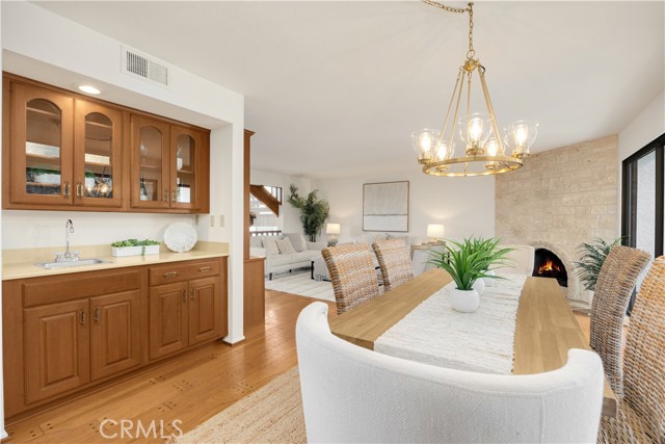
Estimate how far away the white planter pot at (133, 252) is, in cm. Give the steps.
Edges: (111, 252), (160, 249)
Real size ≈ 39.7 cm
Size in pixels = √((160 - 111)² + (252 - 249)²) = 49 px
Focal length ≈ 320 px
Depth = focal length · real size / size in pixels = 320 · 39.7 / 49 = 259.3 cm
